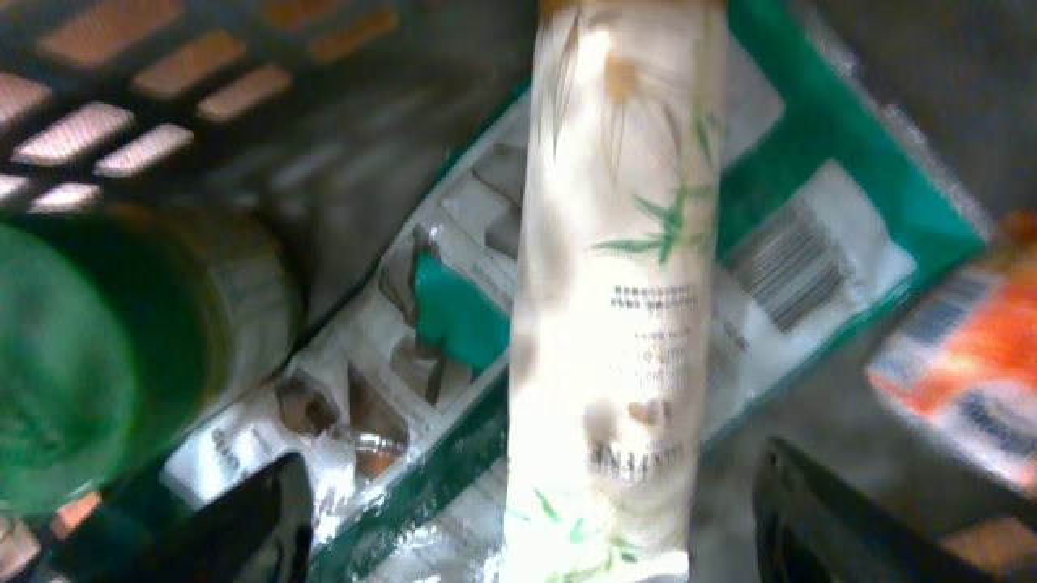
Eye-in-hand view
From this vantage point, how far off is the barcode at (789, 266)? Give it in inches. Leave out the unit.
6.9
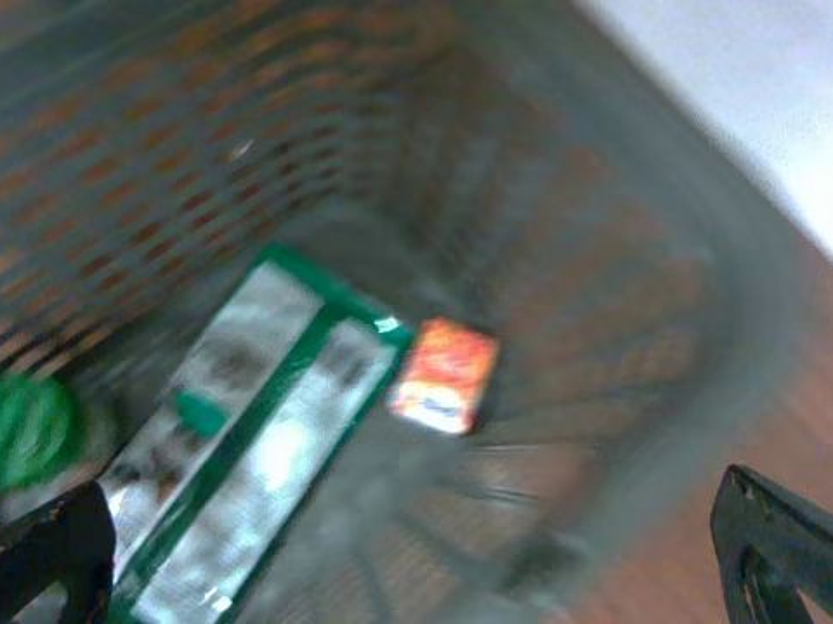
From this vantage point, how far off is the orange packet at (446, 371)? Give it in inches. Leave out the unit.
16.4
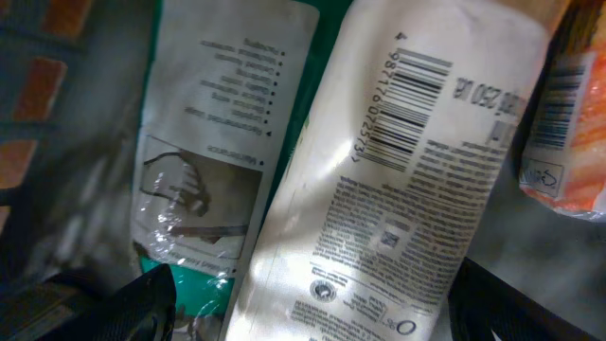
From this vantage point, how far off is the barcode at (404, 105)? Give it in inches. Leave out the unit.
2.8
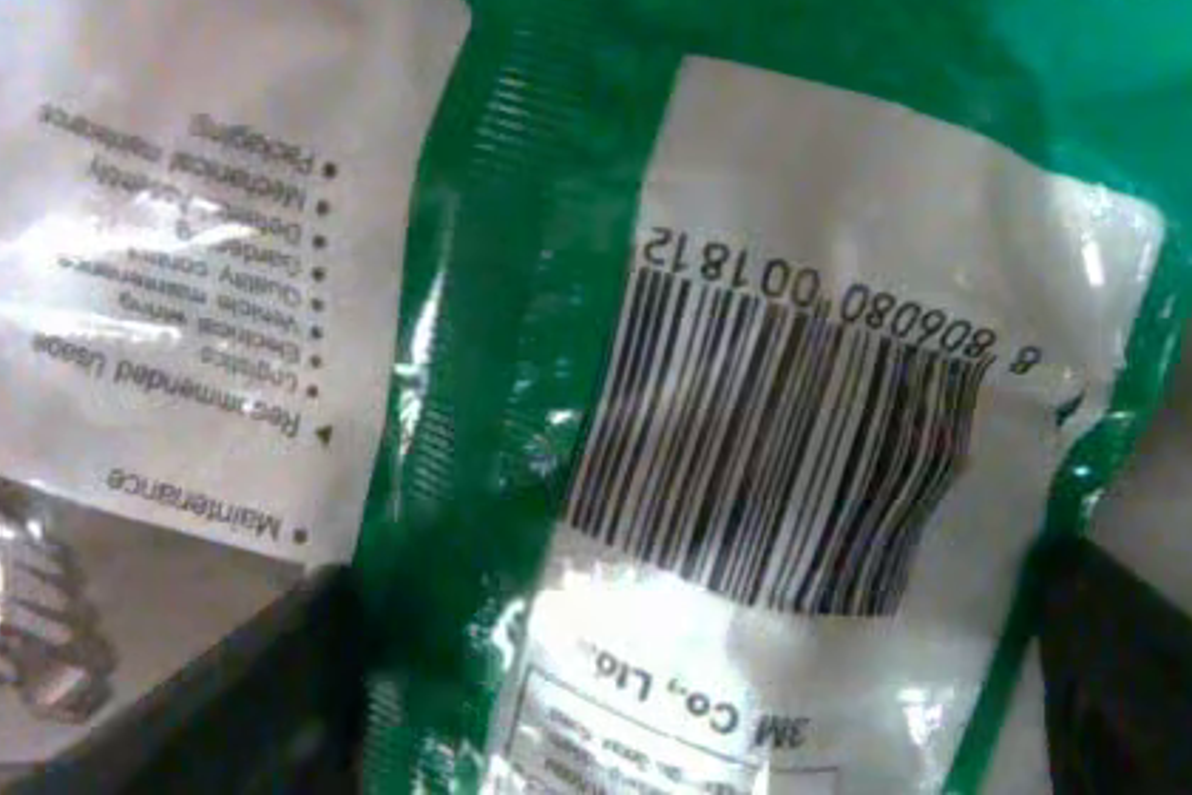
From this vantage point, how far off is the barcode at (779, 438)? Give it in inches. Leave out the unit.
3.3
